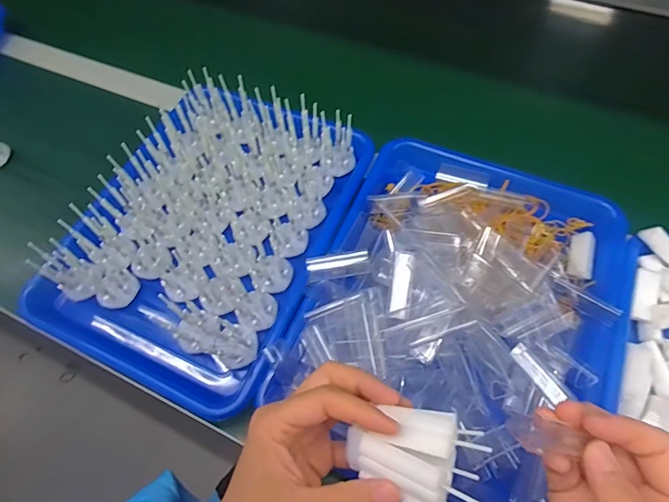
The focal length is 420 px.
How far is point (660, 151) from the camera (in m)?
1.10

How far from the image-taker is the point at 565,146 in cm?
124.6

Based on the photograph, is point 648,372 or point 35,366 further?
point 35,366

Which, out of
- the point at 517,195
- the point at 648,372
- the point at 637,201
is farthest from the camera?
the point at 637,201

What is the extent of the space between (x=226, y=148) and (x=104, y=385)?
1215 millimetres

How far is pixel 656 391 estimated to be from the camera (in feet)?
1.17

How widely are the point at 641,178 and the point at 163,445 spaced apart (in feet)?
5.71

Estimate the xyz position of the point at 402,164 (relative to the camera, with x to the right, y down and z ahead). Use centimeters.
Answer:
(7.4, -9.6, 46.7)

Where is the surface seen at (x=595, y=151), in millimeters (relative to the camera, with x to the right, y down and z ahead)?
(729, -280, 1200)

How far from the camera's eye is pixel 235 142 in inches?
18.50

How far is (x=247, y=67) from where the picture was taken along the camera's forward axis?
175.9 centimetres

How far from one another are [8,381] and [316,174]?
4.186 ft

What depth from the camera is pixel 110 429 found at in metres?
1.40

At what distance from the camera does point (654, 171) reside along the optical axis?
1110mm

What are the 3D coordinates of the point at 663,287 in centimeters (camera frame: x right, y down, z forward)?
(28.6, 3.2, 37.7)

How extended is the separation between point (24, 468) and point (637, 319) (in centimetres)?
164.2

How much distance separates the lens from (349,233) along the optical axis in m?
0.40

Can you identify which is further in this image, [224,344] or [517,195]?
[517,195]

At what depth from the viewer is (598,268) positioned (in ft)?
1.32

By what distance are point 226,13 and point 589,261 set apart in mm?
1693

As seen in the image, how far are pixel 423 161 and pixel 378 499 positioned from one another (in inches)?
13.77

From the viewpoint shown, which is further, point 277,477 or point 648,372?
point 648,372

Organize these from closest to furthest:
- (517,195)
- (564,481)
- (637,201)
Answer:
(564,481) → (517,195) → (637,201)
